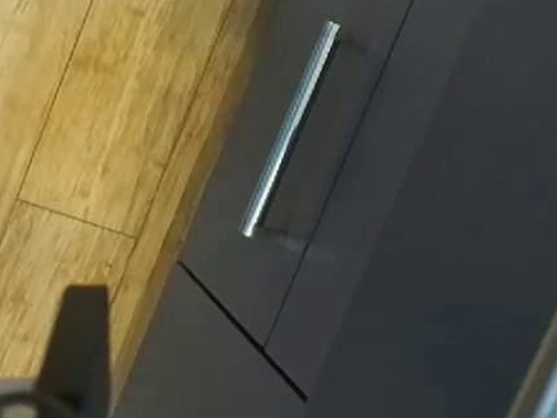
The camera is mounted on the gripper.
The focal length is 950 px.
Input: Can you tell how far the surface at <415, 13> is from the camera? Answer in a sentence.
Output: The camera is separated from the surface at <415, 13> by 67.7 centimetres.
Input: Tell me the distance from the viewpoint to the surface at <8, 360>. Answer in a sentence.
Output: By my estimate, the surface at <8, 360> is 97.4 centimetres from the camera.
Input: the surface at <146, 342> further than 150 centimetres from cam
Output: nope
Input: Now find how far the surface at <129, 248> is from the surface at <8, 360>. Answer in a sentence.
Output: The distance of the surface at <8, 360> from the surface at <129, 248> is about 17.4 centimetres.
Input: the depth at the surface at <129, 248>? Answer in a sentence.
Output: From the lens, the surface at <129, 248> is about 99.9 centimetres away.
